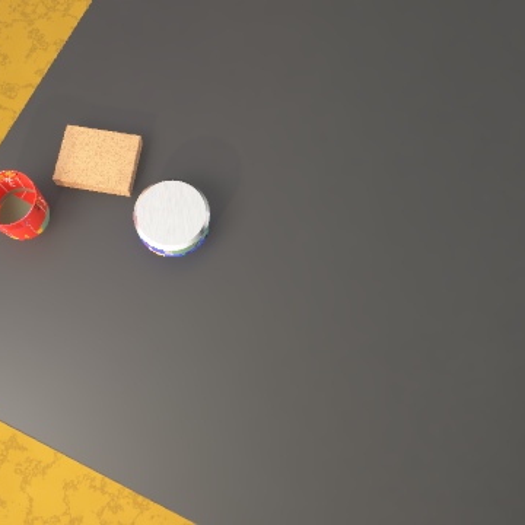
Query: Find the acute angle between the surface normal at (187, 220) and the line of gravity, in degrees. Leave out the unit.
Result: 0
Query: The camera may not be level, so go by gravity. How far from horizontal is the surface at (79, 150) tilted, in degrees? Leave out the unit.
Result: 0
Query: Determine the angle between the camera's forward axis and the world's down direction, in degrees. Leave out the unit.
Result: 16
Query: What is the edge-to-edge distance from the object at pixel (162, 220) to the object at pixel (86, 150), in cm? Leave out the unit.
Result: 2
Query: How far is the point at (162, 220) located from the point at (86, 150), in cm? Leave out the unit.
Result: 13
